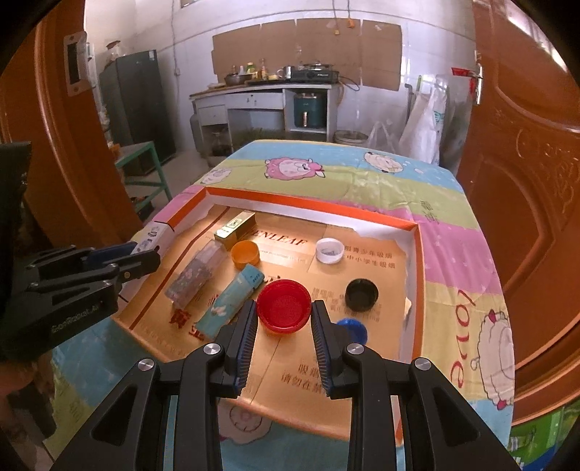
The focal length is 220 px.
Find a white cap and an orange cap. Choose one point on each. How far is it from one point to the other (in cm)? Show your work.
White cap: pixel (329, 250), depth ≈ 23.4 cm
Orange cap: pixel (245, 254), depth ≈ 23.3 cm
Offset across the image ≈ 8.8 cm
Depth offset = 23.4 - 23.3 = 0.1 cm
Distance = sqrt(offset across the image^2 + depth offset^2) = sqrt(8.8^2 + 0.1^2) = 8.8 cm
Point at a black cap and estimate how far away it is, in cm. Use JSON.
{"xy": [361, 294], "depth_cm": 18.9}
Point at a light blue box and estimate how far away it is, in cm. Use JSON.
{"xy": [232, 301], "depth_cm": 19.5}
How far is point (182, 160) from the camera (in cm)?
227.6
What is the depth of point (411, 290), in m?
0.192
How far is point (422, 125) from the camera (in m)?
0.968
